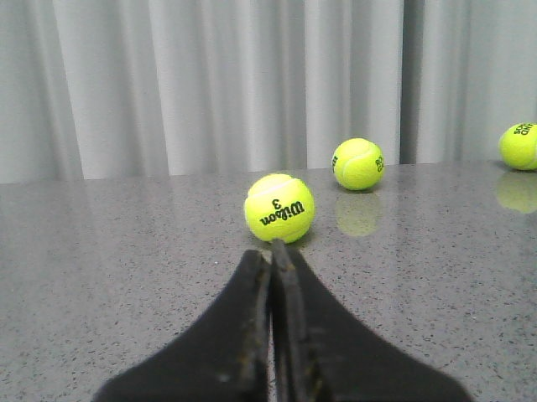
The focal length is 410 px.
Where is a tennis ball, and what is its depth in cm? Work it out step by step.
Pixel: (280, 208)
Edges: (244, 208), (315, 208)
Size in pixels = 315 - 244 = 71 px
Real size ~ 6.7 cm
Depth = focal length * real size / size in pixels = 410 * 6.7 / 71 = 38.7 cm
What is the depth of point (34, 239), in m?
0.459
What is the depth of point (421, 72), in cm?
62.5
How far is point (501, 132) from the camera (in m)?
0.650
